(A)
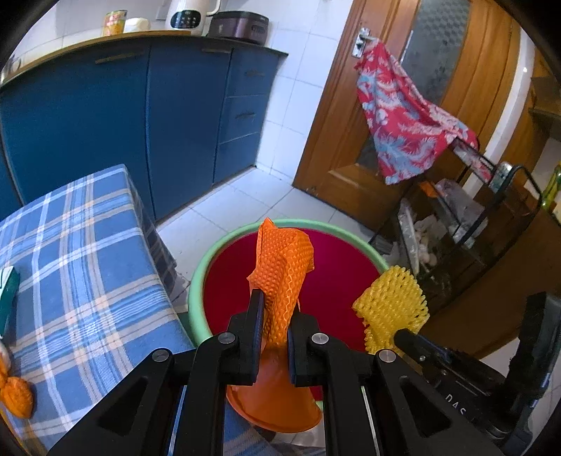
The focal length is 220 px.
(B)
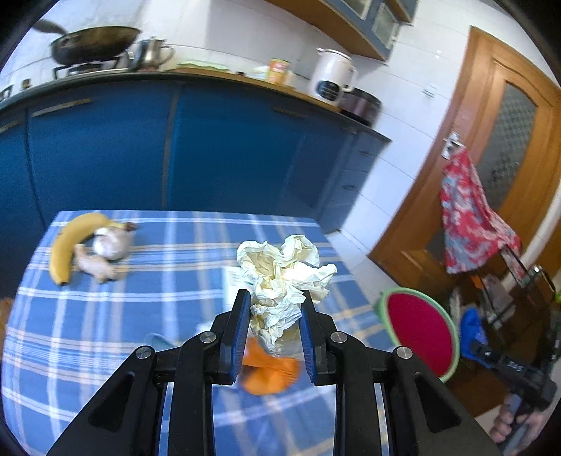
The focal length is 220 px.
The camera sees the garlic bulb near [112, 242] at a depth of 8.9 inches.
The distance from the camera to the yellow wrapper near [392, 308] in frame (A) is 6.2 inches.
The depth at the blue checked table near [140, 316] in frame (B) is 7.9 inches.
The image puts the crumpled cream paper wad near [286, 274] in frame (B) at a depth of 4.7 inches.
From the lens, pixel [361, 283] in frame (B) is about 48.5 inches away.
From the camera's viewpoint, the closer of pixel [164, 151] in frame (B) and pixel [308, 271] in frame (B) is pixel [308, 271] in frame (B).
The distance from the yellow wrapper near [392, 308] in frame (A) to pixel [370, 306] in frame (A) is 0.9 inches.
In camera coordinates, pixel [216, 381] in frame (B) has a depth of 2.5 inches.
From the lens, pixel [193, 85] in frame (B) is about 15.3 inches away.
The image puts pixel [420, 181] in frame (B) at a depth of 41.2 inches.
